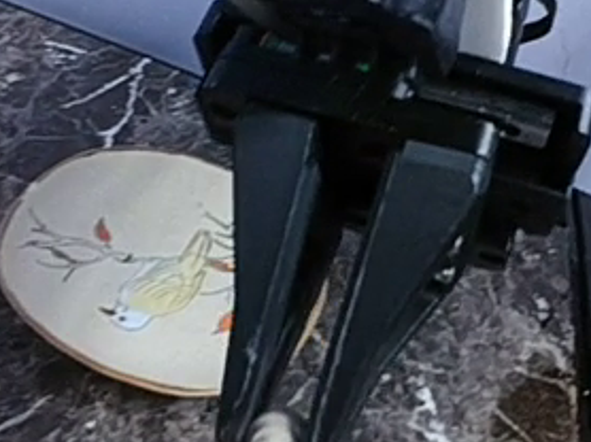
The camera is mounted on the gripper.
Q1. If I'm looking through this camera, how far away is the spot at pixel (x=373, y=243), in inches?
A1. 6.1 inches.

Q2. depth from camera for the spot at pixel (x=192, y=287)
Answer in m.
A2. 0.436 metres.

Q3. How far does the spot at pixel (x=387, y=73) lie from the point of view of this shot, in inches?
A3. 6.5 inches.

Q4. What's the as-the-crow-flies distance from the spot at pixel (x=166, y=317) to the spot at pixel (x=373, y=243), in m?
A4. 0.277 metres.

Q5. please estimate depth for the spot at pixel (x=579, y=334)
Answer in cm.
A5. 52.3 centimetres.

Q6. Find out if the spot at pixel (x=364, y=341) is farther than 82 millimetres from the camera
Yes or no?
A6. Yes.

